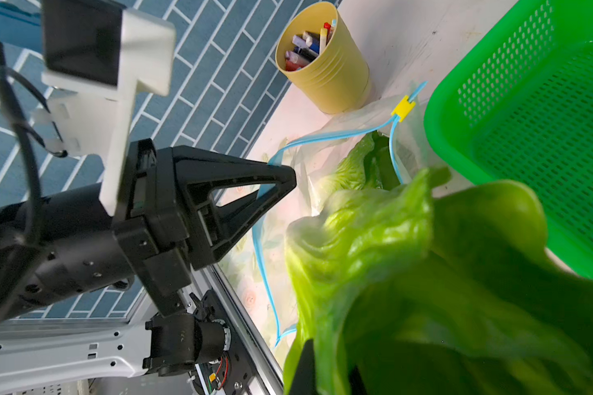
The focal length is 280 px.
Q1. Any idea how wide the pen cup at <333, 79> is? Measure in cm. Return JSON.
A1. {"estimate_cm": 11.1}

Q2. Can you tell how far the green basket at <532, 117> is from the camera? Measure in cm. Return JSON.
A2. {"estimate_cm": 35.4}

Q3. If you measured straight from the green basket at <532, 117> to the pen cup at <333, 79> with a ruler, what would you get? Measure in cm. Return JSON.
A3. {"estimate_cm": 26.9}

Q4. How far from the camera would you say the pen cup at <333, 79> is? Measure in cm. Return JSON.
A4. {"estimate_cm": 41.9}

